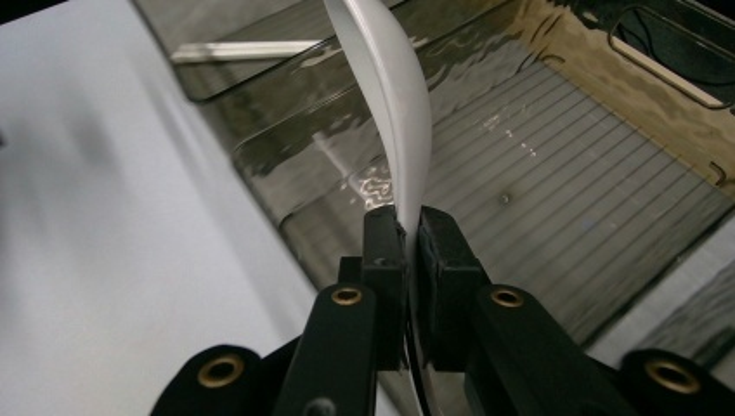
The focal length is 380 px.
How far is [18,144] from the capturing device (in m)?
0.290

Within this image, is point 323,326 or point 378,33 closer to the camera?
point 323,326

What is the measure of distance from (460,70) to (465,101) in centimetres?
3.1

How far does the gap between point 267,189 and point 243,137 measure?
0.051 meters

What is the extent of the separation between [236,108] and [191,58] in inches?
2.87

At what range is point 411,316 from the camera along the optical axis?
8.8 cm

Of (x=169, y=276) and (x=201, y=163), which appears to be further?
(x=201, y=163)

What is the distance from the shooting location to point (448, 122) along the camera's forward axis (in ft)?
0.900

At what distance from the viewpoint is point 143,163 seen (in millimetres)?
274

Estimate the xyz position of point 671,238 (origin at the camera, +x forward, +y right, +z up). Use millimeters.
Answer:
(223, 182, -18)

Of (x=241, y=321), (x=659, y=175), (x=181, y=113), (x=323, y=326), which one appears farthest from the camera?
(x=181, y=113)

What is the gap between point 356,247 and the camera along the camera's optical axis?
0.232 metres

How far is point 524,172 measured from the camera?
251 millimetres

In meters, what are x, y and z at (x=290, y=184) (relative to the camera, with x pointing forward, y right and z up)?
(0.256, -0.052, 0.016)

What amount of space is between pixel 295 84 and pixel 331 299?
26.0 centimetres

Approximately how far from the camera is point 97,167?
27.5 centimetres

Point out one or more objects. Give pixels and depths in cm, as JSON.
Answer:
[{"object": "spoon handle", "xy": [408, 186], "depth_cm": 9.3}]

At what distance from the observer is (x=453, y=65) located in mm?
296
